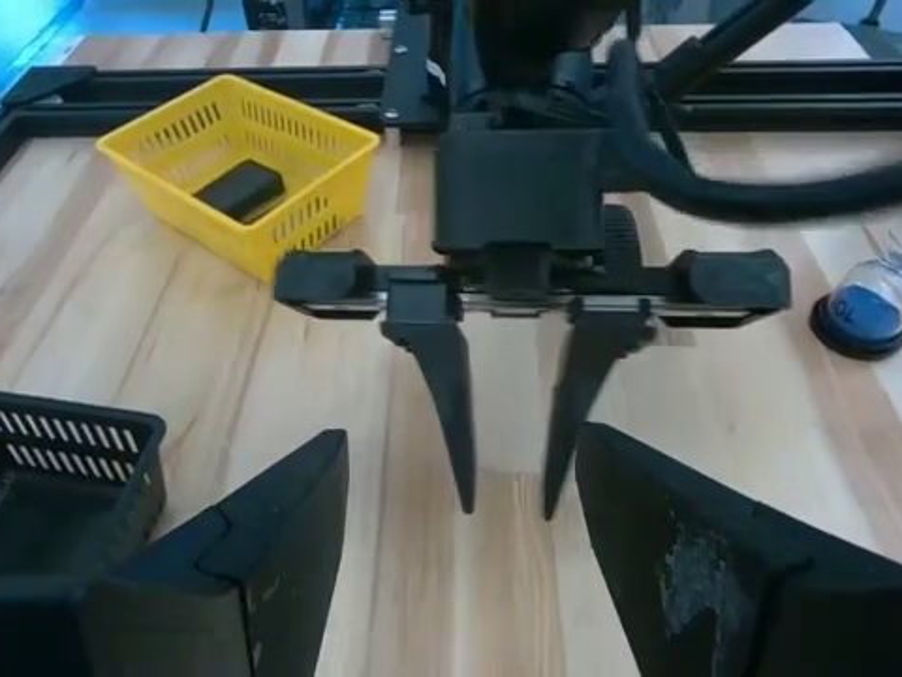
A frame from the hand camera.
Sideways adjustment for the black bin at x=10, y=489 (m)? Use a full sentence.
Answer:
I need to move sideways to line up with the black bin at x=10, y=489, and the move is 0.205 m to the left.
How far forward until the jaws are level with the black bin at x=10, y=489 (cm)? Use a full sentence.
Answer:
To be level with the black bin at x=10, y=489, the gripper must still advance 15.2 cm.
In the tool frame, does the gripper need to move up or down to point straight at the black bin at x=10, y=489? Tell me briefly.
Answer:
The gripper should go down.
